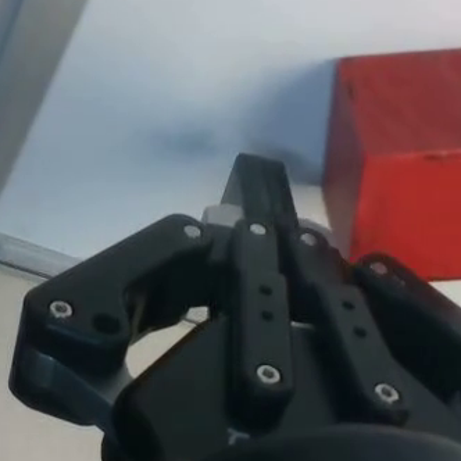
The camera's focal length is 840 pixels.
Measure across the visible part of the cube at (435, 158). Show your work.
Real size: about 6.8 cm
Opposite edges: (430, 52), (442, 279)
Apparent size = sqrt((442 - 430)^2 + (279 - 52)^2) = 227 px
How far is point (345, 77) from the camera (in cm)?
25.2
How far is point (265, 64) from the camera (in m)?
0.261
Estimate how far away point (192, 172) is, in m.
0.289
